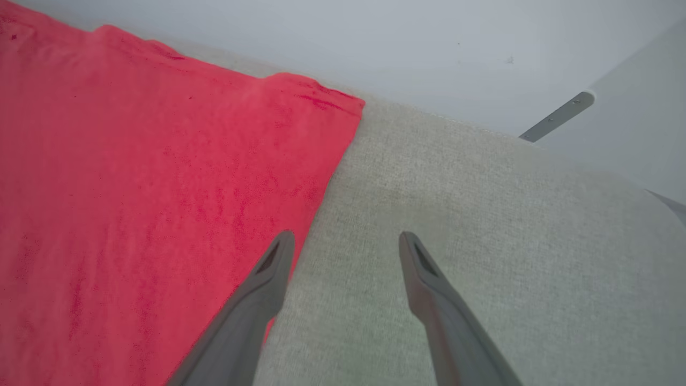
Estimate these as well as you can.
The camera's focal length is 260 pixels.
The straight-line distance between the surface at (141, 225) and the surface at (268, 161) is 9.4 centimeters.
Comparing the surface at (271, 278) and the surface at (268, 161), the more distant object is the surface at (268, 161).
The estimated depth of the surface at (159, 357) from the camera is 15.2 centimeters.
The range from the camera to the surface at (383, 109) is 22.9 centimeters.
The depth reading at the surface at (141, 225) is 17.3 centimeters.
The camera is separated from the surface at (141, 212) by 17.6 centimeters.
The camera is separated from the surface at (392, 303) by 17.5 centimeters.
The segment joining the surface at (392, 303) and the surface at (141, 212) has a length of 17.8 centimeters.
